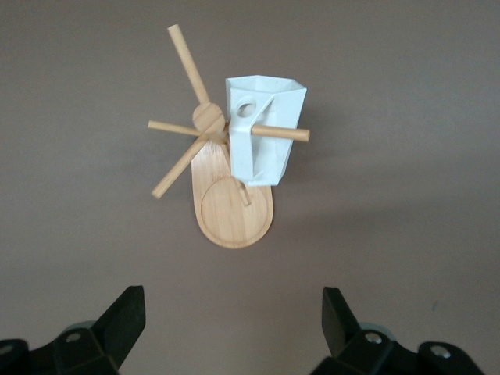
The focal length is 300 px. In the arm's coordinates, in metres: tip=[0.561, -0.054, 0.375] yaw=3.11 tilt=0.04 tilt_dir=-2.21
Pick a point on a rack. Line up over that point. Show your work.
Rack: at (235, 219)
Where the gripper would land: (241, 215)
Gap right in the picture ≈ -0.011 m
Gap up in the picture ≈ -0.006 m
Picture right, in the arm's axes = (cos(yaw), sin(yaw)) = (cos(3.11), sin(3.11)) = (-1.000, 0.032)
Picture up, in the arm's axes = (-sin(yaw), cos(yaw)) = (-0.032, -1.000)
Move = gap right × picture right + gap up × picture up = -0.011 × (-1.000, 0.032) + (-0.006) × (-0.032, -1.000) = (0.011, 0.006) m
New position = tip + move = (0.561, -0.054) + (0.011, 0.006) = (0.572, -0.048) m
Distance to move = √(0.011² + 0.006²) = 0.013 m
Lined up to begin with (within 0.02 m)? 0.013 < 0.02, so yes
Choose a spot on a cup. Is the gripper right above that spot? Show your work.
Cup: at (266, 152)
Where the gripper would land: (241, 215)
Gap right in the picture ≈ 0.028 m
Gap up in the picture ≈ 0.092 m
Picture right, in the arm's axes = (cos(yaw), sin(yaw)) = (cos(3.11), sin(3.11)) = (-1.000, 0.032)
Picture up, in the arm's axes = (-sin(yaw), cos(yaw)) = (-0.032, -1.000)
Move = gap right × picture right + gap up × picture up = 0.028 × (-1.000, 0.032) + 0.092 × (-0.032, -1.000) = (-0.031, -0.091) m
New position = tip + move = (0.561, -0.054) + (-0.031, -0.091) = (0.530, -0.145) m
Distance to move = √((-0.031)² + (-0.091)²) = 0.096 m
Lined up (within 0.02 m)? 0.096 ≥ 0.02, so no
